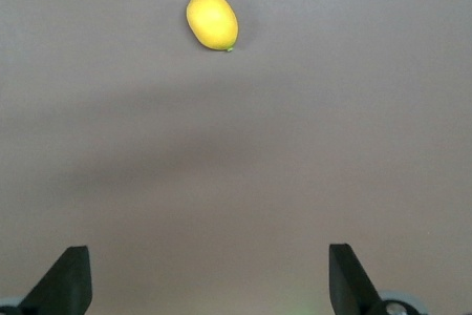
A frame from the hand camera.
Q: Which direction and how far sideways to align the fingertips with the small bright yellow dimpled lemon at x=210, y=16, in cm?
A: 2.2 centimetres left
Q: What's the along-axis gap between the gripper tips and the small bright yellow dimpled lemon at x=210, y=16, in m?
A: Approximately 0.404 metres
